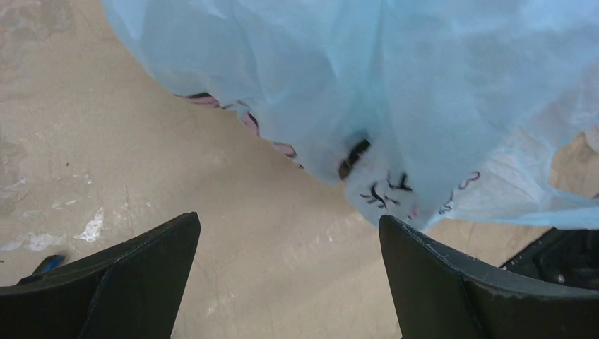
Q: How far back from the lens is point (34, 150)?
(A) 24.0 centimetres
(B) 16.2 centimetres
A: A
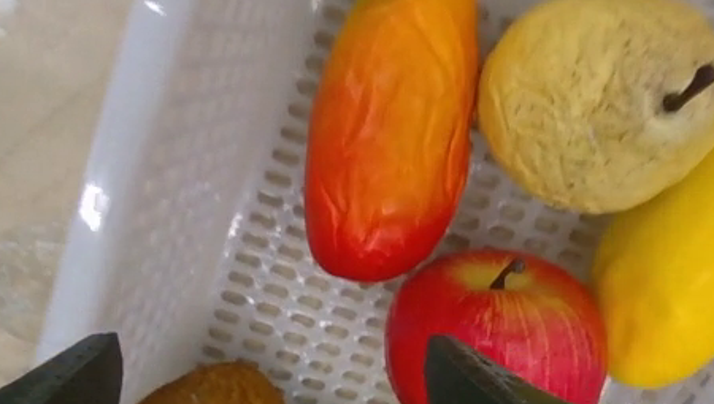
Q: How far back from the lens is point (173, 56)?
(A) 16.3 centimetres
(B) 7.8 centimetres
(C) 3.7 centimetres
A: A
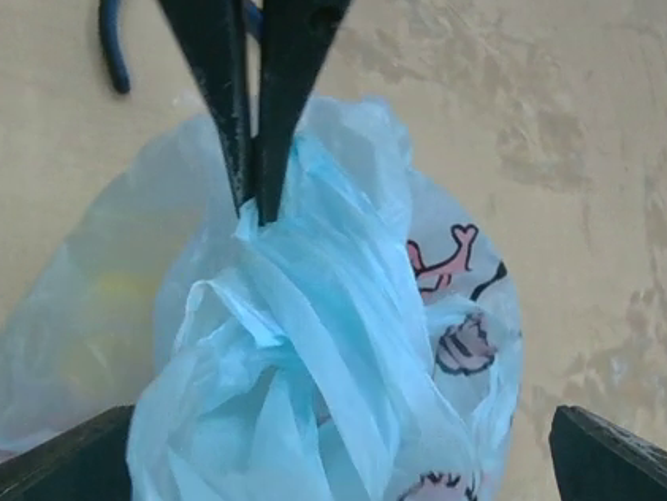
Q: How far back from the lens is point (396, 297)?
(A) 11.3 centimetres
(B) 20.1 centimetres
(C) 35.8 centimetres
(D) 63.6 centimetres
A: B
